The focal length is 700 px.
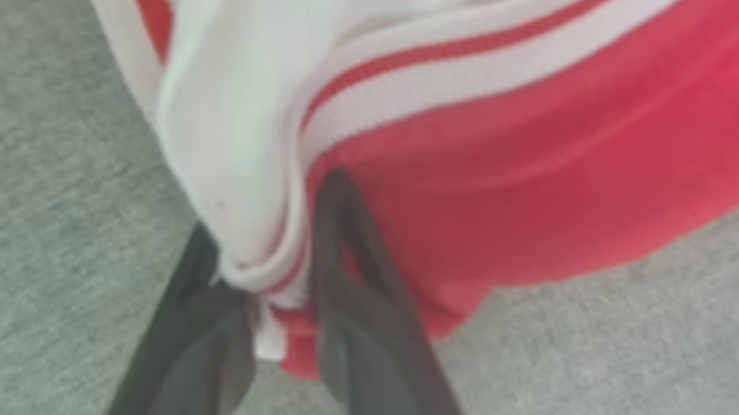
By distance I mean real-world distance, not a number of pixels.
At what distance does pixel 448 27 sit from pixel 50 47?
0.052 m

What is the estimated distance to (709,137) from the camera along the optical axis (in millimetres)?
110

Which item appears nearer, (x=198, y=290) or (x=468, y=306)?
(x=198, y=290)

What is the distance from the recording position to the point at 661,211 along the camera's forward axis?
0.378 ft

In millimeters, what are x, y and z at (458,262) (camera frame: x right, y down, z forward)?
(14, 8, 111)

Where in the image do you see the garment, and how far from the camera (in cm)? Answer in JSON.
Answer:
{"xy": [691, 80], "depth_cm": 10.5}

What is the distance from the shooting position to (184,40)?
0.275ft

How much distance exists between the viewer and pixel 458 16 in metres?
0.092

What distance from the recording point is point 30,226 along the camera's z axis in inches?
3.69

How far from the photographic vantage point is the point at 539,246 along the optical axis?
113mm

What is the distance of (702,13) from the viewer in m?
0.099

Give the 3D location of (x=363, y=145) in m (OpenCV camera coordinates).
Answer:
(-0.001, -0.009, 0.097)

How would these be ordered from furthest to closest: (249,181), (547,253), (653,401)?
(653,401) > (547,253) > (249,181)

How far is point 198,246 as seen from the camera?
0.301 ft

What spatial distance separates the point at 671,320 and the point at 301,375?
0.067 metres

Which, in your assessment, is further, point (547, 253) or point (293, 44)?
point (547, 253)

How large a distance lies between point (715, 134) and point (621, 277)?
2.8 cm

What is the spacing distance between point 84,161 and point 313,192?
0.031 metres
